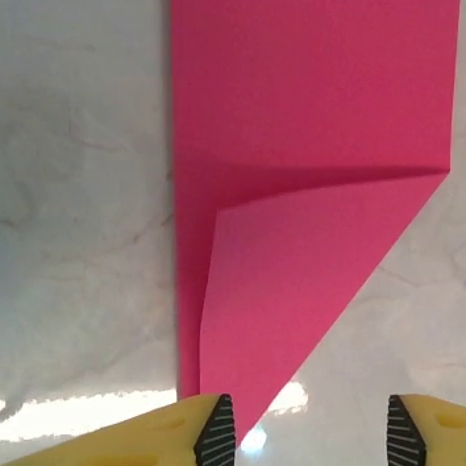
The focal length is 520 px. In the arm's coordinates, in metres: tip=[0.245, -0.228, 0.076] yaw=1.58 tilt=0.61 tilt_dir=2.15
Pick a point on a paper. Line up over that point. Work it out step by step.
Paper: at (315, 16)
Going straight down, the gripper lands at: (200, 327)
Error right in the picture: about 0.037 m
Error up in the picture: about 0.087 m
Picture right, in the arm's axes = (cos(yaw), sin(yaw)) = (cos(1.58), sin(1.58)) = (-0.009, 1.000)
Picture up, in the arm's axes = (-sin(yaw), cos(yaw)) = (-1.000, -0.009)
Move = error right * picture right + error up * picture up = 0.037 * (-0.009, 1.000) + 0.087 * (-1.000, -0.009) = (-0.087, 0.036) m
New position = tip + move = (0.245, -0.228) + (-0.087, 0.036) = (0.158, -0.192) m
Length of the move = sqrt((-0.087)^2 + 0.036^2) = 0.094 m
Lined up to begin with (within 0.02 m)? 0.094 >= 0.02, so no
